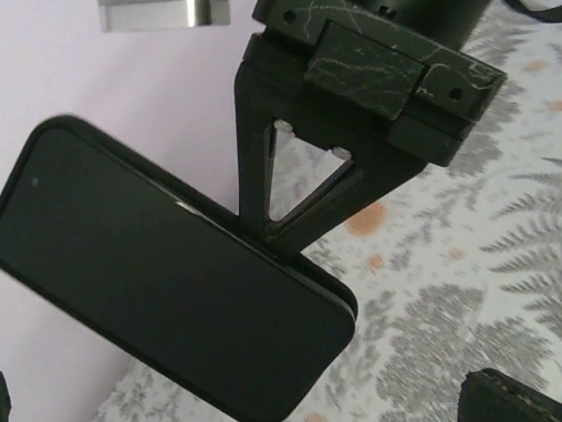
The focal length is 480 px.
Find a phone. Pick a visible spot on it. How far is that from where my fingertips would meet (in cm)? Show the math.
Where the fingertips would meet: at (232, 398), depth ≈ 9.5 cm
Phone: at (232, 315), depth ≈ 19.5 cm
Forward = object depth − fingertip depth = 19.5 − 9.5 = 10.0 cm
Right of the fingertips ≈ 0.2 cm
Down from the fingertips ≈ 0.2 cm
Distance = √(forward² + right² + down²) = √(10.0² + 0.2² + 0.2²) = 10.0 cm
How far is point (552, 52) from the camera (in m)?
0.443
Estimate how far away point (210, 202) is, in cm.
19.0
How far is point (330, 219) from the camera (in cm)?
17.5
